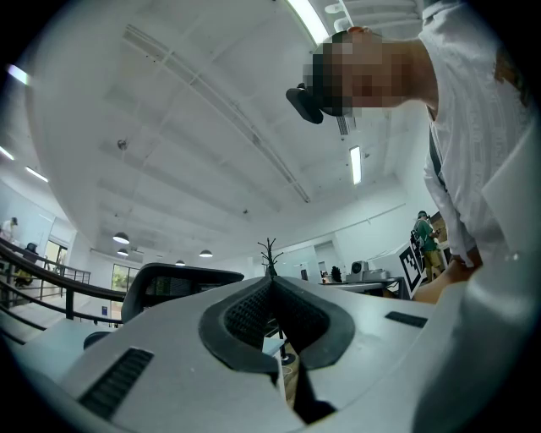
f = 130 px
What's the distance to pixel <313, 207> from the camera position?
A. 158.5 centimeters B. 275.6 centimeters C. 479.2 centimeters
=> C.
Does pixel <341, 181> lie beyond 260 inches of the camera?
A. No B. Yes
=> A.
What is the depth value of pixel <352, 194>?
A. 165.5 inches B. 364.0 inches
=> A.
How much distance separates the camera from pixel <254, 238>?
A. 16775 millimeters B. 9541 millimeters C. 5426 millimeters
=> C.
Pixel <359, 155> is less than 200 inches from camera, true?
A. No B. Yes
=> B.
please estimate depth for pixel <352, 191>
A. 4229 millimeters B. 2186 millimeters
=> A.
